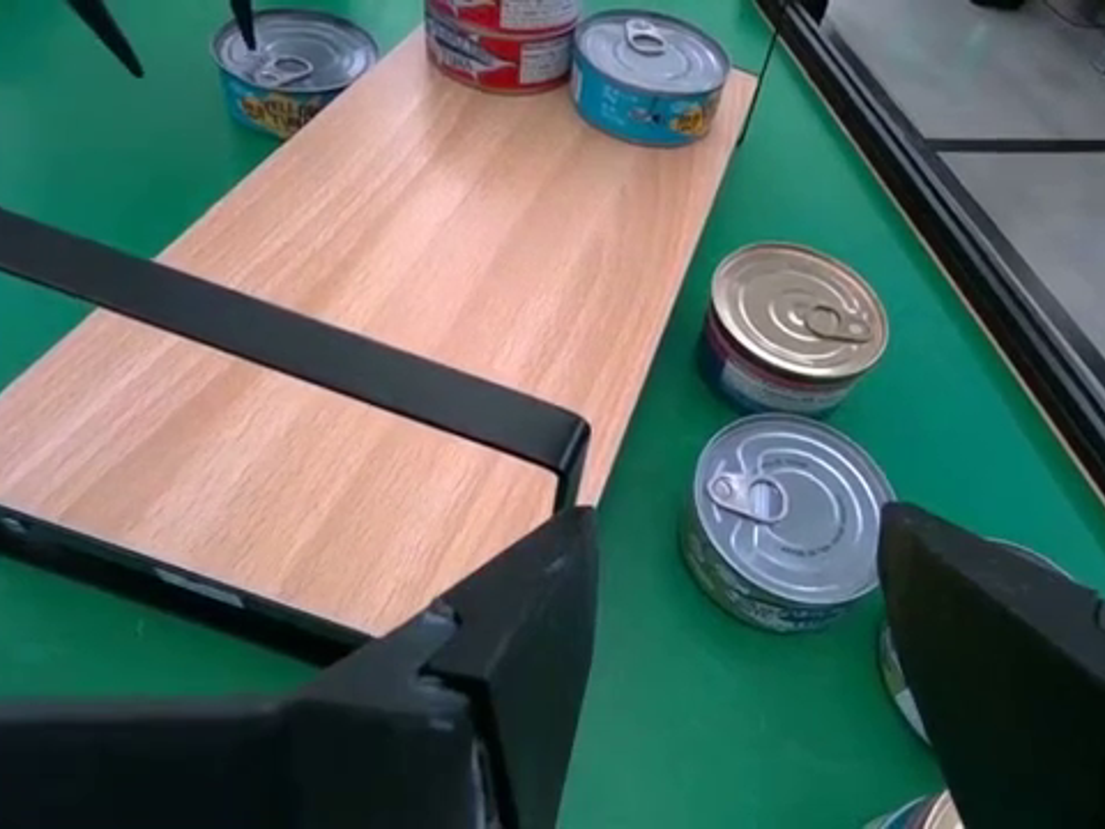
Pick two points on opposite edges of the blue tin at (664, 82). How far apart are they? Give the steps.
Real size ≈ 7.8 cm
Edges: (574, 59), (719, 96)
Size in pixels = √((719 - 574)² + (96 - 59)²) = 150 px
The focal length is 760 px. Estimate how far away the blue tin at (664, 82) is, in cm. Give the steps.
Distance = focal length × real size / size in pixels = 760 × 7.8 / 150 = 39.5 cm
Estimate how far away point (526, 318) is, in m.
0.310
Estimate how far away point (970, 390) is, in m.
0.408
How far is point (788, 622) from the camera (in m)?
0.289
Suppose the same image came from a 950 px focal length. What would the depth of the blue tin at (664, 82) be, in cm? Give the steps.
Distance = focal length × real size / size in pixels = 950 × 7.8 / 150 = 49.4 cm
